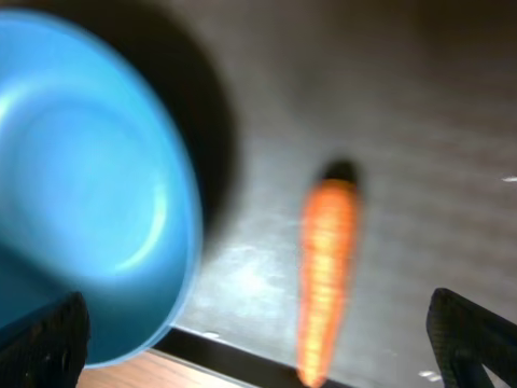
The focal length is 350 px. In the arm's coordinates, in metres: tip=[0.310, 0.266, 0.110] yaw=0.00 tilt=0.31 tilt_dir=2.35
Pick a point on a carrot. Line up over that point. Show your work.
Carrot: at (331, 215)
Spot straight below the gripper: (295, 211)
Offset right in the image ≈ 0.021 m
Offset up in the image ≈ 0.005 m
Image right, in the arm's axes = (cos(yaw), sin(yaw)) = (cos(0.00), sin(0.00)) = (1.000, 0.000)
Image up, in the arm's axes = (-sin(yaw), cos(yaw)) = (0.000, 1.000)
Move = offset right × image right + offset up × image up = 0.021 × (1.000, 0.000) + 0.005 × (0.000, 1.000) = (0.021, 0.005) m
Goal = tip + move = (0.310, 0.266) + (0.021, 0.005) = (0.331, 0.271) m
Length of the move = √(0.021² + 0.005²) = 0.022 m
Lined up to begin with (within 0.02 m)? 0.022 ≥ 0.02, so no
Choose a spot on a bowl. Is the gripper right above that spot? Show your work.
Bowl: at (55, 203)
Spot straight below the gripper: (295, 211)
Offset right in the image ≈ -0.168 m
Offset up in the image ≈ -0.005 m, ignoring height (the point only appears above the landing spot because of the viewpoint)
Image right, in the arm's axes = (cos(yaw), sin(yaw)) = (cos(0.00), sin(0.00)) = (1.000, 0.000)
Image up, in the arm's axes = (-sin(yaw), cos(yaw)) = (0.000, 1.000)
Move = offset right × image right + offset up × image up = -0.168 × (1.000, 0.000) + (-0.005) × (0.000, 1.000) = (-0.168, -0.005) m
Goal = tip + move = (0.310, 0.266) + (-0.168, -0.005) = (0.142, 0.261) m
Length of the move = √((-0.168)² + (-0.005)²) = 0.168 m
Lined up (within 0.02 m)? 0.168 ≥ 0.02, so no
